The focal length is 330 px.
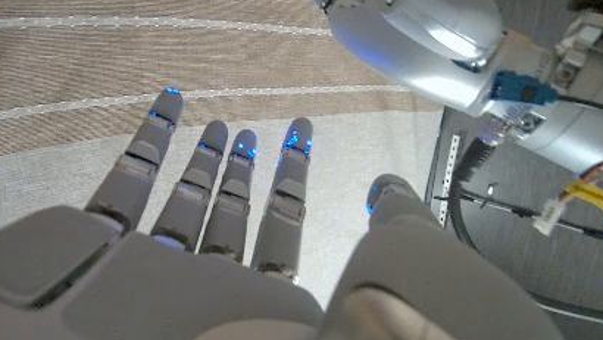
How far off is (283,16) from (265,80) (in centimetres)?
11.4

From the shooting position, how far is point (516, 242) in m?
1.978

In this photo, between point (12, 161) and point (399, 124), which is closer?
point (12, 161)

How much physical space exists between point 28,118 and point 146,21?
0.221 metres

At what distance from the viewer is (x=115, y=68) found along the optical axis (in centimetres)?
47.5

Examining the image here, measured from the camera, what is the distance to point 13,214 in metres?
0.433

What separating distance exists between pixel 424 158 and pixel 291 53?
0.569m

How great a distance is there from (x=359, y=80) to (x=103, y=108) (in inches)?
22.07

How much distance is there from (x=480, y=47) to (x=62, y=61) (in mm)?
507

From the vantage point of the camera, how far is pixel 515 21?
1.907 metres

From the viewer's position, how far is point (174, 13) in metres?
0.510

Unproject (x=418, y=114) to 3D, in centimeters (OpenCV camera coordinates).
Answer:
(31.2, -14.2, 97.5)

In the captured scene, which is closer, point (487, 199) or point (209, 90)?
point (209, 90)

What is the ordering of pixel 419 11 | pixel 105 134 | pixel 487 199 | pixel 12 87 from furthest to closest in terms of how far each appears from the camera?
pixel 487 199, pixel 105 134, pixel 12 87, pixel 419 11

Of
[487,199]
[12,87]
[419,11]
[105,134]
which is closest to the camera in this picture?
[419,11]

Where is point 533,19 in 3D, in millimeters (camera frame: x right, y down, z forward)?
(1124, -687, 1857)

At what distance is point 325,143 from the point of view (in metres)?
0.792

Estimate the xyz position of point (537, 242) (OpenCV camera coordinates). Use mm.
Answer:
(1191, 348, 1907)

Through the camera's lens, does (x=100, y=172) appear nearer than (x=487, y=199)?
Yes

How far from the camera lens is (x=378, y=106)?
869mm

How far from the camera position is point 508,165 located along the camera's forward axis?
1.945 m

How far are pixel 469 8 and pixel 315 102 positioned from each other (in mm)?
557

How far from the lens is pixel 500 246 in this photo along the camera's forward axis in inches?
80.20
